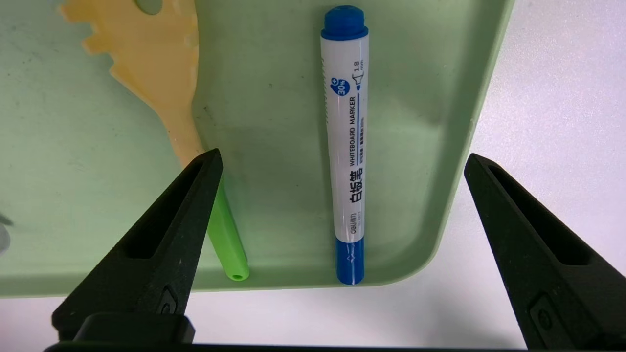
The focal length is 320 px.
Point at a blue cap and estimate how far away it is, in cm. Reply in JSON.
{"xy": [344, 18], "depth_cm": 10.0}
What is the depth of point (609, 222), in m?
0.18
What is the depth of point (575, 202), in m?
0.17
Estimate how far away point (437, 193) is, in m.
0.16
